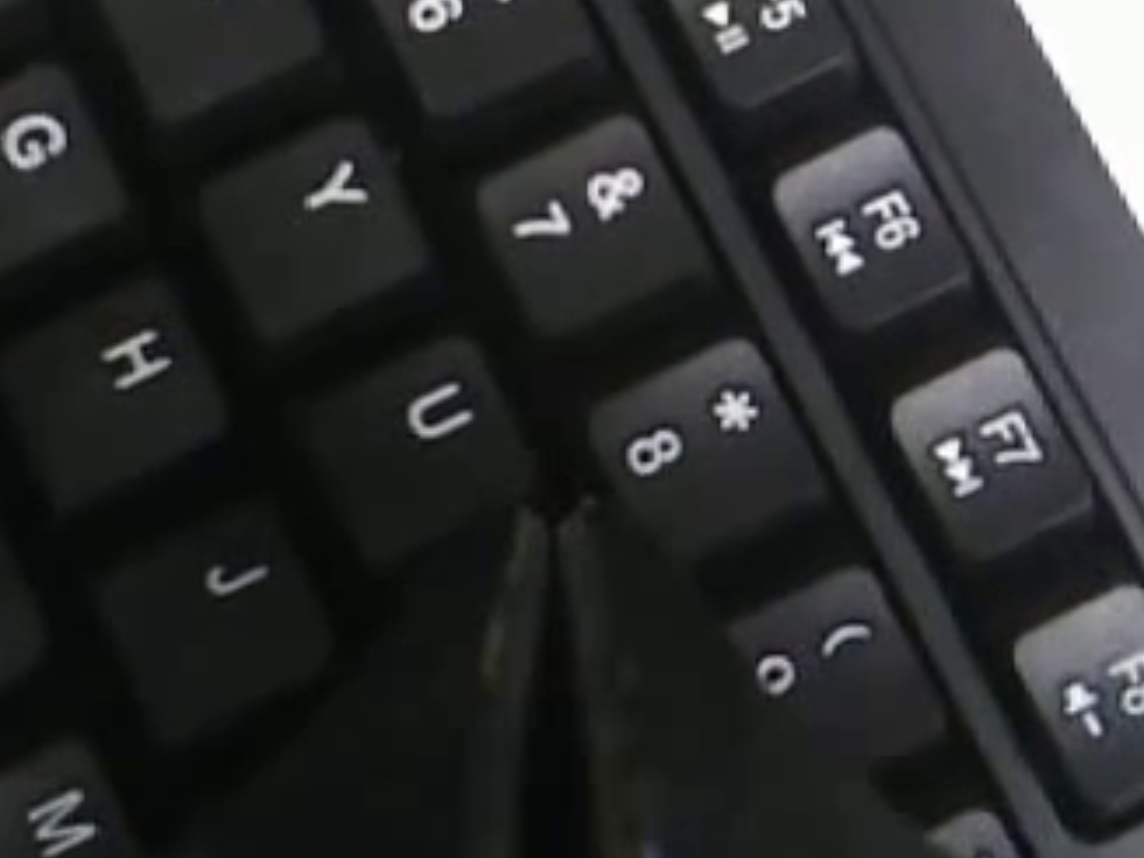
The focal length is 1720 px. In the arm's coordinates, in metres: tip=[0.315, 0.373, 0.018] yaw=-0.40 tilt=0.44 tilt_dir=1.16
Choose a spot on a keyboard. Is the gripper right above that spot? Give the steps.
Keyboard: pixel (176, 43)
Spot straight below the gripper: (547, 701)
Offset right in the picture ~ -0.029 m
Offset up in the picture ~ 0.050 m
Picture right, in the arm's axes = (cos(yaw), sin(yaw)) = (cos(-0.40), sin(-0.40)) = (0.921, -0.389)
Picture up, in the arm's axes = (-sin(yaw), cos(yaw)) = (0.389, 0.921)
Move = offset right * picture right + offset up * picture up = -0.029 * (0.921, -0.389) + 0.050 * (0.389, 0.921) = (-0.007, 0.057) m
New position = tip + move = (0.315, 0.373) + (-0.007, 0.057) = (0.308, 0.430) m
Length of the move = sqrt((-0.007)**2 + 0.057**2) = 0.057 m
Lined up (within 0.02 m)? 0.057 >= 0.02, so no
